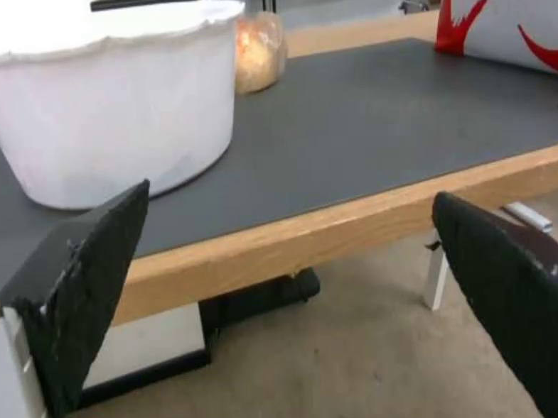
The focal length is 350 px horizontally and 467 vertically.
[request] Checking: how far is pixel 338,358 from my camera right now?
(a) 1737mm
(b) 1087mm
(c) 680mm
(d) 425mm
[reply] b
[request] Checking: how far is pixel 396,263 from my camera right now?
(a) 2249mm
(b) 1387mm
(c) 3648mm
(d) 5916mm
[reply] b
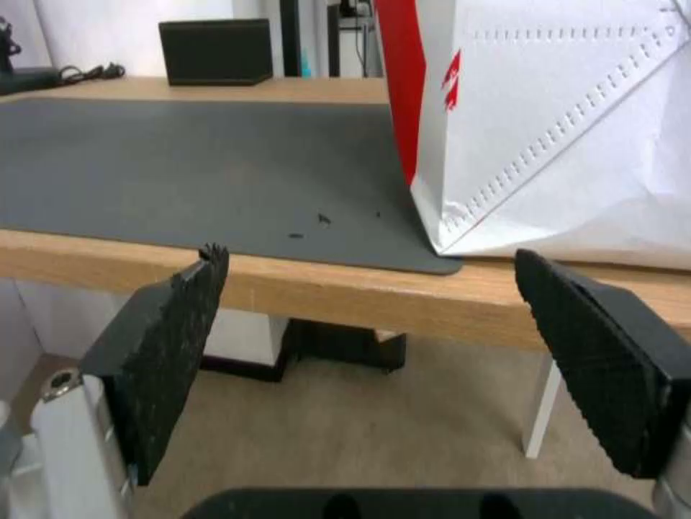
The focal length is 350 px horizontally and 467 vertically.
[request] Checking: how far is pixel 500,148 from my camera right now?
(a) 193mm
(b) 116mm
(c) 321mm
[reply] a
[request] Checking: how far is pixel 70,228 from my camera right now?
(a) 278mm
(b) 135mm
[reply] a
